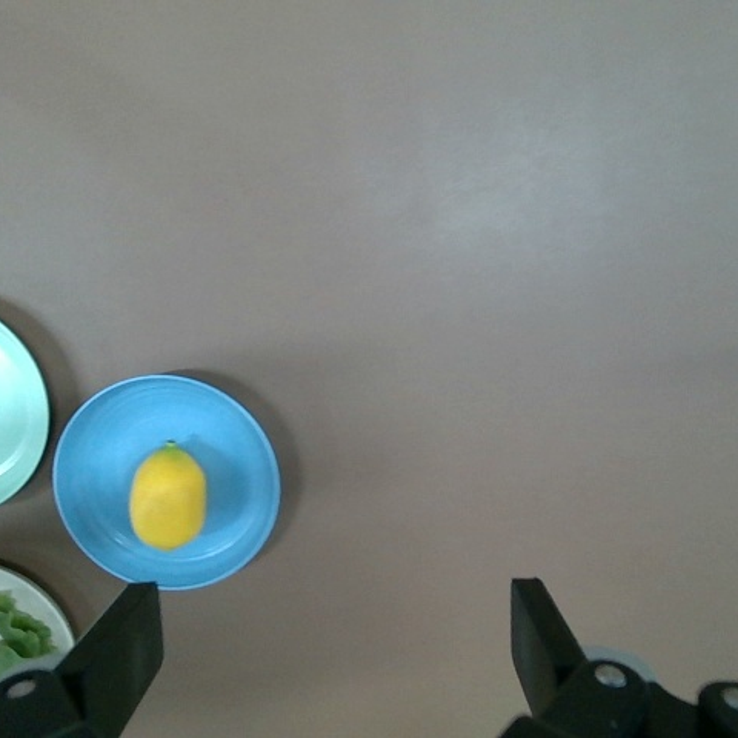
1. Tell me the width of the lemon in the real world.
6 cm
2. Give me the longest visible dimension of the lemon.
9 cm
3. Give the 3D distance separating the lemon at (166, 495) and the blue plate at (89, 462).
10 cm
